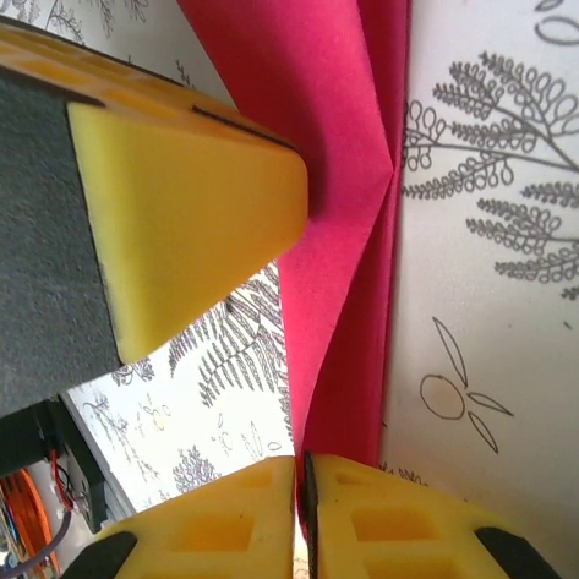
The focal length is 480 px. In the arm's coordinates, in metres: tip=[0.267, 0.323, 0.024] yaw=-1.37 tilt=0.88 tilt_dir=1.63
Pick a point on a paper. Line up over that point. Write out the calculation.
Paper: pixel (536, 403)
Spot straight below the gripper: (329, 459)
Error right in the image ≈ 0.035 m
Error up in the image ≈ 0.028 m
Image right, in the arm's axes = (cos(yaw), sin(yaw)) = (cos(-1.37), sin(-1.37)) = (0.199, -0.980)
Image up, in the arm's axes = (-sin(yaw), cos(yaw)) = (0.980, 0.199)
Move = error right * image right + error up * image up = 0.035 * (0.199, -0.980) + 0.028 * (0.980, 0.199) = (0.034, -0.029) m
Target = tip + move = (0.267, 0.323) + (0.034, -0.029) = (0.301, 0.294) m
Length of the move = sqrt(0.034^2 + (-0.029)^2) = 0.045 m
Lined up to begin with (within 0.02 m)? 0.045 >= 0.02, so no
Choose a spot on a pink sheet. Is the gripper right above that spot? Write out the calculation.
Pink sheet: pixel (313, 67)
Spot straight below the gripper: (329, 459)
Error right in the image ≈ -0.005 m
Error up in the image ≈ 0.074 m
Image right, in the arm's axes = (cos(yaw), sin(yaw)) = (cos(-1.37), sin(-1.37)) = (0.199, -0.980)
Image up, in the arm's axes = (-sin(yaw), cos(yaw)) = (0.980, 0.199)
Move = error right * image right + error up * image up = -0.005 * (0.199, -0.980) + 0.074 * (0.980, 0.199) = (0.072, 0.020) m
Target = tip + move = (0.267, 0.323) + (0.072, 0.020) = (0.339, 0.343) m
Length of the move = sqrt(0.072^2 + 0.020^2) = 0.075 m
Lined up (within 0.02 m)? 0.075 >= 0.02, so no
